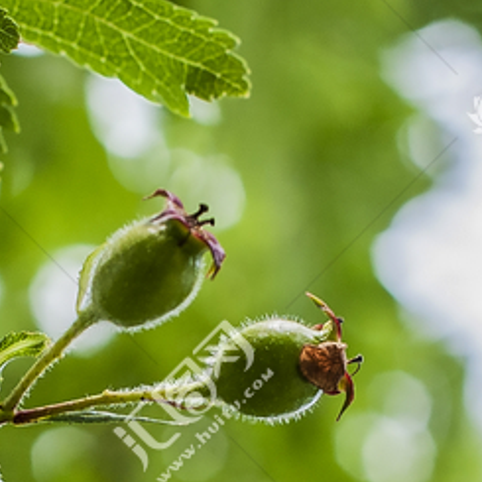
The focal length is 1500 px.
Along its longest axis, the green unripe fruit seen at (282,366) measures 1.4 centimeters.
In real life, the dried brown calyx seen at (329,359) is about 1.2 centimeters long.
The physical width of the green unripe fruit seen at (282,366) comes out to 1.0 centimeters.
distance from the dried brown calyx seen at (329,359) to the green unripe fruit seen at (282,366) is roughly 0.5 centimeters
